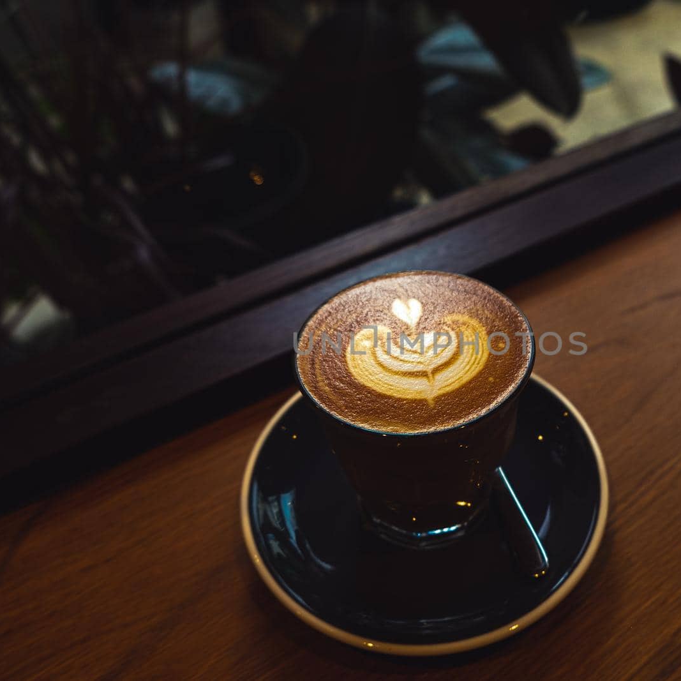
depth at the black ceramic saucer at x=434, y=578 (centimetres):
30.9
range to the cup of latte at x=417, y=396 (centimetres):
30.2
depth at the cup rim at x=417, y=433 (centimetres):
28.0
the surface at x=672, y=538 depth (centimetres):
33.1
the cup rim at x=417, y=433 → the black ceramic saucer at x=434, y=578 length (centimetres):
6.4
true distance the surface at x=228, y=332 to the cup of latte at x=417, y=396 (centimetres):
14.6
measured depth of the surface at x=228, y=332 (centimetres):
41.0
